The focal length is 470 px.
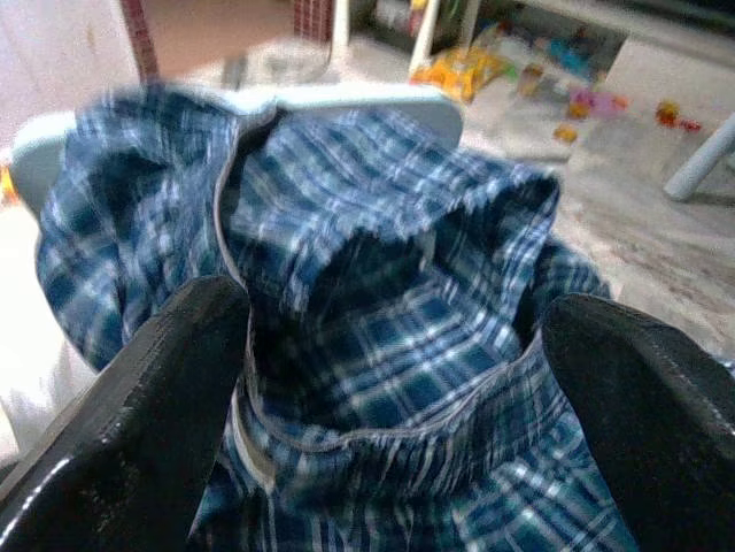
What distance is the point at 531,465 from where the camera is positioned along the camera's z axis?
152mm

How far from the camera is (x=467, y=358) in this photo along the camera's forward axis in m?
0.18

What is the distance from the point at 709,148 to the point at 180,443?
5.274 ft

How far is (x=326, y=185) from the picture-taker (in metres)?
0.19

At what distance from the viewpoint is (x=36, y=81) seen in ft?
3.47

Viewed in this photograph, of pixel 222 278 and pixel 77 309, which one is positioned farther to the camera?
pixel 77 309

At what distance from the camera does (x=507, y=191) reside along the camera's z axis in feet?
0.64

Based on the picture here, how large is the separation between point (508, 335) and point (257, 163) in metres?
0.12

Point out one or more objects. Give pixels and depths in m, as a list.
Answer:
- plaid cloth [391, 288]: 0.175 m

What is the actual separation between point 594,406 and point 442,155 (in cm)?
14.2

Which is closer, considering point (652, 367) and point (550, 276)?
point (652, 367)

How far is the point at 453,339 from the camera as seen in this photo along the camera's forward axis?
181 mm

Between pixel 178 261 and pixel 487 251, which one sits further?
pixel 487 251

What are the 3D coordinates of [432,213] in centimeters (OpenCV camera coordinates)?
(2.3, -2.3, 17.5)

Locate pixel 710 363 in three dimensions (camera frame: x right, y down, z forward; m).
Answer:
(0.050, 0.013, 0.068)

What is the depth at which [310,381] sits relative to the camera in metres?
0.16

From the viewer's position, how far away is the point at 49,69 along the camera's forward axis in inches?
42.05

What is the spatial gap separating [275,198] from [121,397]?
0.399 ft
